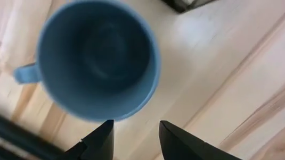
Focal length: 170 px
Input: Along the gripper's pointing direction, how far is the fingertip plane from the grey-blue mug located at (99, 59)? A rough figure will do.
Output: 10 centimeters
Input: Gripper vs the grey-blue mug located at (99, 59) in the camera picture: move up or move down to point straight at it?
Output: Up
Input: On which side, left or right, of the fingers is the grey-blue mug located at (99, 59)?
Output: Left
